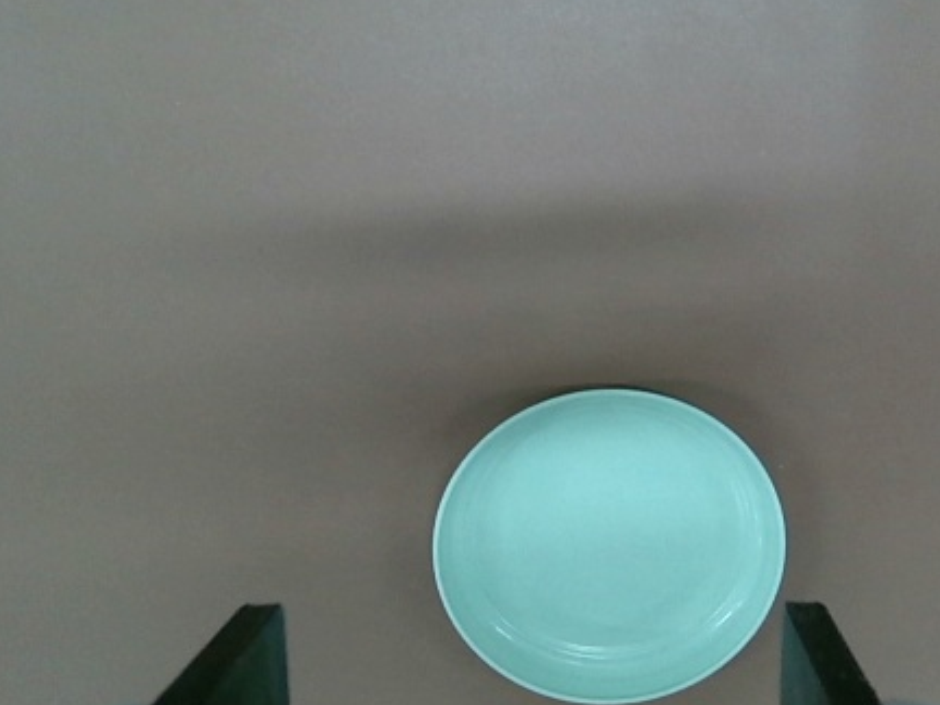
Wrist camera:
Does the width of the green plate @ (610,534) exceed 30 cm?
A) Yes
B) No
B
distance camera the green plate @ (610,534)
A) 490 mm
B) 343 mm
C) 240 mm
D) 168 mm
A
